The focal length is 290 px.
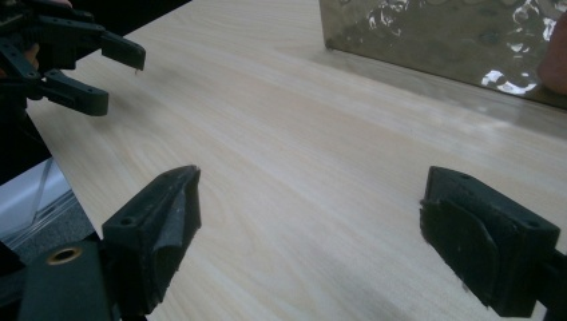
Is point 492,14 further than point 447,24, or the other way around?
point 447,24

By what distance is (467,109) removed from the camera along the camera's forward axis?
8.15 inches

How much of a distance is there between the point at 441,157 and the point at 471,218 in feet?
0.405

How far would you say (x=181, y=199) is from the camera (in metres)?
0.083

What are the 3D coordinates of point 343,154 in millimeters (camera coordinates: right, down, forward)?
(43, -5, 204)

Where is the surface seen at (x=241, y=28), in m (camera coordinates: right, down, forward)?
(-0.054, -0.176, 0.383)

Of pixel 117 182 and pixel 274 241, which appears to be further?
pixel 117 182

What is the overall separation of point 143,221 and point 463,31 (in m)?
0.226

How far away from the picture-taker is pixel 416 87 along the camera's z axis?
23.3 cm

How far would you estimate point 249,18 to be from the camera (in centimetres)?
40.2

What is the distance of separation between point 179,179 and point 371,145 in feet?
0.497

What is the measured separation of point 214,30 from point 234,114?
0.201 metres

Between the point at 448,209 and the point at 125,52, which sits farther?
the point at 125,52

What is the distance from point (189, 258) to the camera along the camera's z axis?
177mm

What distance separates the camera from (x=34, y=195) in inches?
44.91

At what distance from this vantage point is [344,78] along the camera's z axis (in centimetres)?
26.2

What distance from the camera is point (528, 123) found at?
188 millimetres
